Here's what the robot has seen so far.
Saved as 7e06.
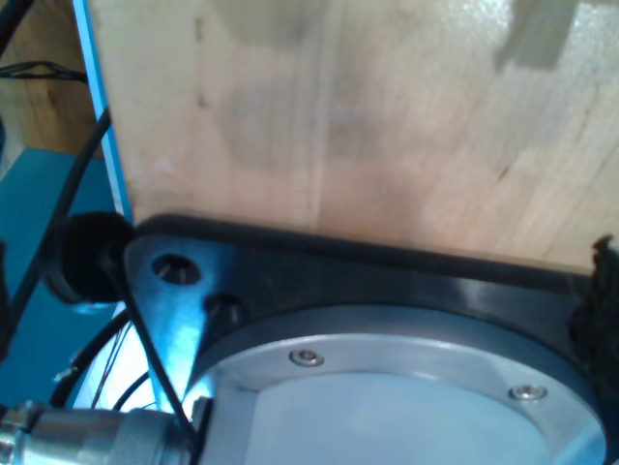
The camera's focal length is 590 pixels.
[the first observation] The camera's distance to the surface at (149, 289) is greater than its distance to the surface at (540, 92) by 46 mm.
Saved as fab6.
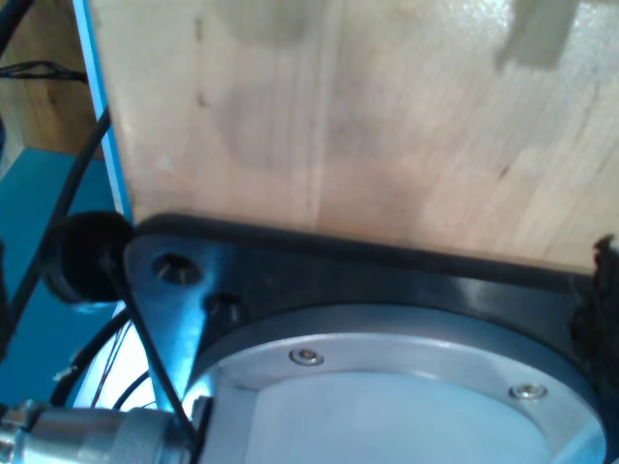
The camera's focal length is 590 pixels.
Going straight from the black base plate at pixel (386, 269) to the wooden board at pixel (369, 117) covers 36 mm.
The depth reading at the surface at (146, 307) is 147 mm.
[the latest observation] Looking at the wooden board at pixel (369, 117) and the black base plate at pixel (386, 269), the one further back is the black base plate.
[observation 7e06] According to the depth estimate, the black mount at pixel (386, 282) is 128 mm from the camera.
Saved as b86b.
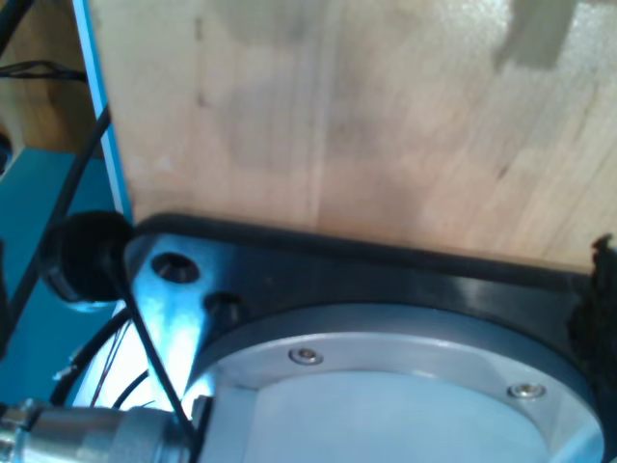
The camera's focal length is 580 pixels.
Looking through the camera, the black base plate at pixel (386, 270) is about 125 mm away.
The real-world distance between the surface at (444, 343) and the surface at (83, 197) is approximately 1099 mm.
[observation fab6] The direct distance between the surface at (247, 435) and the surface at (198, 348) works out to 26 mm.
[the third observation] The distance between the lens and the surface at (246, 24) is 93 mm.
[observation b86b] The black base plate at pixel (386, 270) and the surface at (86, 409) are 91 mm apart.
